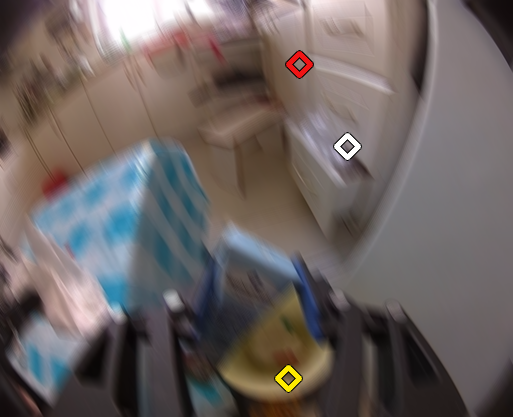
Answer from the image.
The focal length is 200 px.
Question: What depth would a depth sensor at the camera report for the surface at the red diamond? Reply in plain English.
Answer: Somewhere near 53.0 cm.

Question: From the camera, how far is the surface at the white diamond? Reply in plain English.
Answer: Close to 46.8 cm.

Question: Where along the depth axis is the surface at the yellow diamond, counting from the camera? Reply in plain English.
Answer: 28.2 cm, roughly.

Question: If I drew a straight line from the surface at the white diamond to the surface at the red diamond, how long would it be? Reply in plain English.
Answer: Best guess: 35.8 cm.

